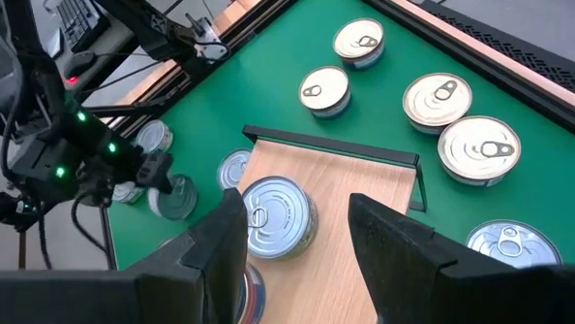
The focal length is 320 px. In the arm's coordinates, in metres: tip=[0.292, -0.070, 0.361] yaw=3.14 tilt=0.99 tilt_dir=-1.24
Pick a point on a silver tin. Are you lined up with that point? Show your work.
Silver tin: at (438, 94)
Spot straight below the gripper: (407, 305)
Error right in the image ~ 0.101 m
Error up in the image ~ 0.259 m
Image right, in the arm's axes = (cos(yaw), sin(yaw)) = (cos(3.14), sin(3.14)) = (-1.000, 0.002)
Image up, in the arm's axes = (-sin(yaw), cos(yaw)) = (-0.002, -1.000)
Move = error right * image right + error up * image up = 0.101 * (-1.000, 0.002) + 0.259 * (-0.002, -1.000) = (-0.102, -0.259) m
New position = tip + move = (0.292, -0.070) + (-0.102, -0.259) = (0.190, -0.329) m
Distance to move = sqrt((-0.102)**2 + (-0.259)**2) = 0.278 m
Lined up (within 0.02 m)? 0.278 >= 0.02, so no
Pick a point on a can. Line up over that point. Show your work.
Can: at (479, 145)
Spot straight below the gripper: (407, 305)
Error right in the image ~ 0.126 m
Error up in the image ~ 0.170 m
Image right, in the arm's axes = (cos(yaw), sin(yaw)) = (cos(3.14), sin(3.14)) = (-1.000, 0.002)
Image up, in the arm's axes = (-sin(yaw), cos(yaw)) = (-0.002, -1.000)
Move = error right * image right + error up * image up = 0.126 * (-1.000, 0.002) + 0.170 * (-0.002, -1.000) = (-0.126, -0.170) m
New position = tip + move = (0.292, -0.070) + (-0.126, -0.170) = (0.166, -0.240) m
Distance to move = sqrt((-0.126)**2 + (-0.170)**2) = 0.212 m
Already lined up (within 0.02 m)? 0.212 >= 0.02, so no
